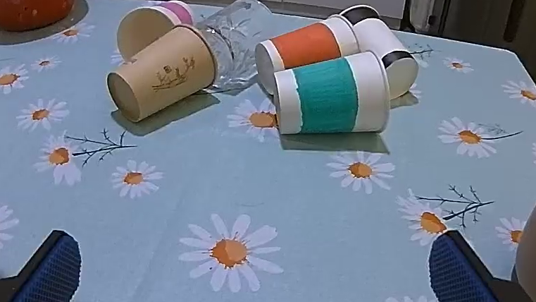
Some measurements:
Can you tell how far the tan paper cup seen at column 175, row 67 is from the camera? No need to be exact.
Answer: Its depth is about 38cm.
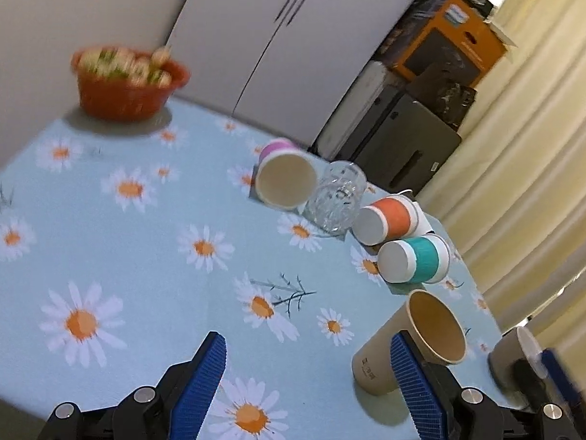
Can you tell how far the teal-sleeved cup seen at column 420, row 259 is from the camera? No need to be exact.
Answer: Its depth is about 37cm.
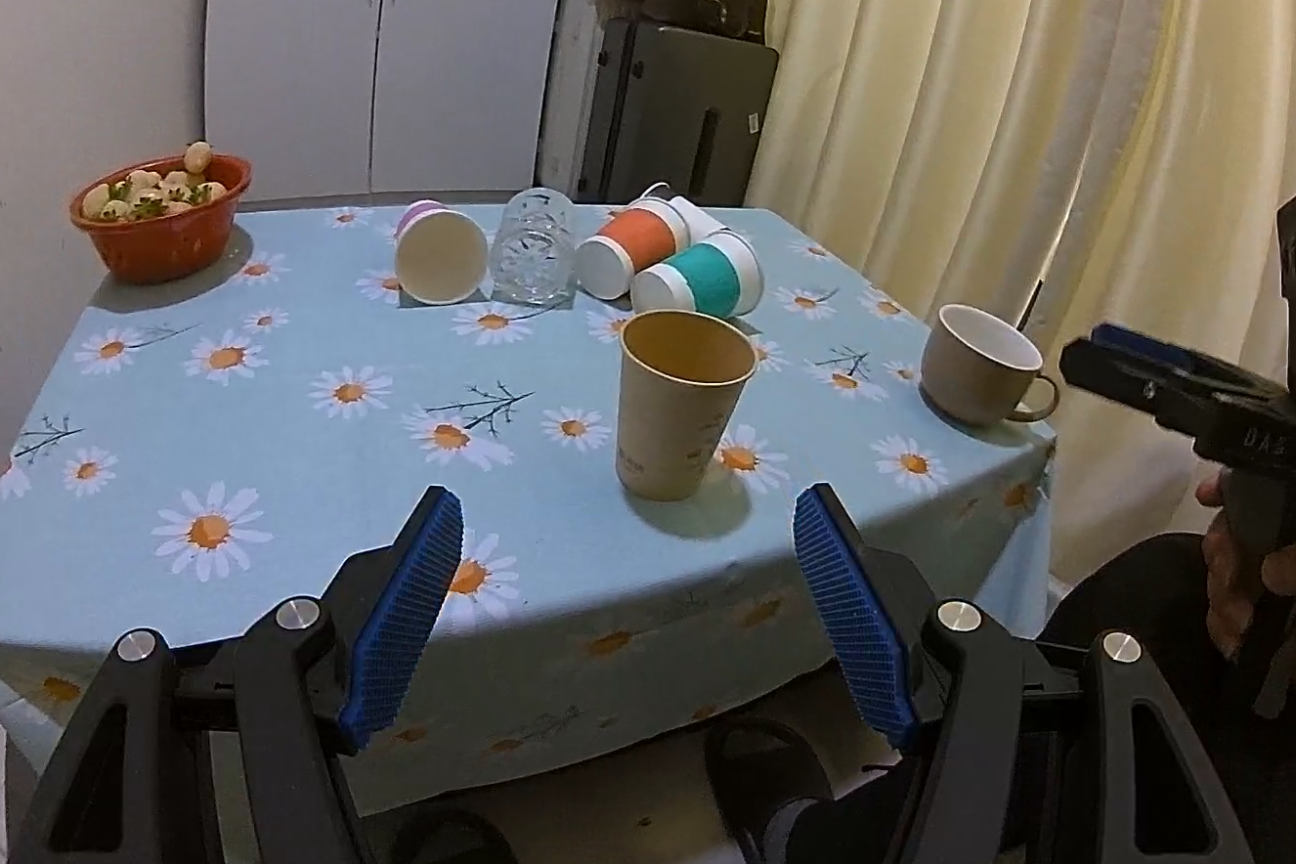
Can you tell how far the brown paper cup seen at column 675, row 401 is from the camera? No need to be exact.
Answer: Its depth is about 28cm.
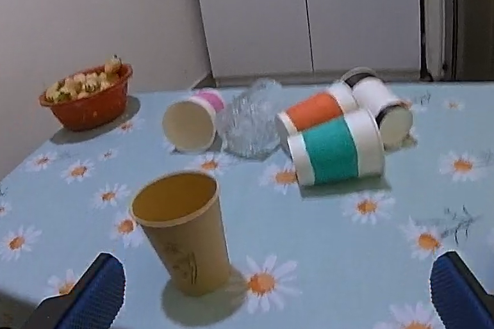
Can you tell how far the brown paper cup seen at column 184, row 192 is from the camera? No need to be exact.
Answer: Its depth is about 31cm.
